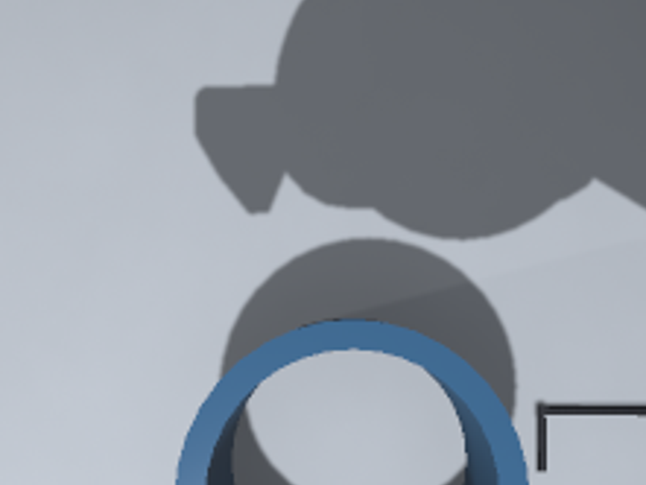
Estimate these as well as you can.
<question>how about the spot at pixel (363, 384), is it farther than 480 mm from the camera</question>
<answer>No</answer>
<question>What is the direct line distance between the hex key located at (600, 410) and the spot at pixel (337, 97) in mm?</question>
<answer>I'd say 134 mm.</answer>
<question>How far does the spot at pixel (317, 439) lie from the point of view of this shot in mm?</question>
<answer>Somewhere near 229 mm.</answer>
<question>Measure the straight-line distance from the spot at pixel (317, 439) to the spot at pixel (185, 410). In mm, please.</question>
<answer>About 44 mm.</answer>
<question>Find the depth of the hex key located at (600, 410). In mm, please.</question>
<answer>Around 225 mm.</answer>
